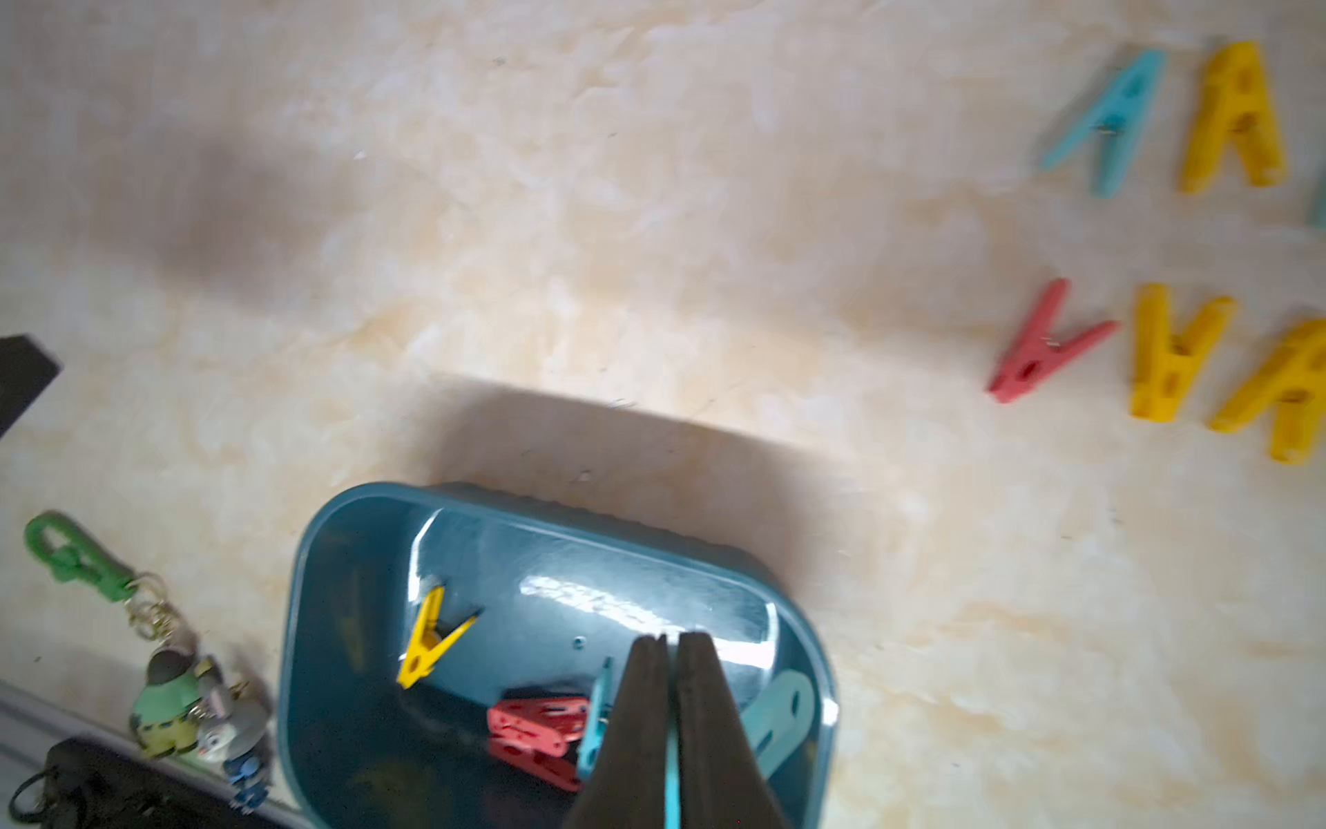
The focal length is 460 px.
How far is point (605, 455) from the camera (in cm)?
25.7
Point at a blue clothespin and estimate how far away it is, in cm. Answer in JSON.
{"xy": [1116, 116], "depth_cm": 20.4}
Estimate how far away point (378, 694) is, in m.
0.264
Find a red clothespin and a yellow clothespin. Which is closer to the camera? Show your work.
Red clothespin: pixel (536, 723), depth ≈ 25.0 cm
Yellow clothespin: pixel (1171, 358), depth ≈ 20.1 cm
Compare the depths: 20.1 < 25.0
Closer to the camera: yellow clothespin
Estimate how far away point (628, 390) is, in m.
0.255
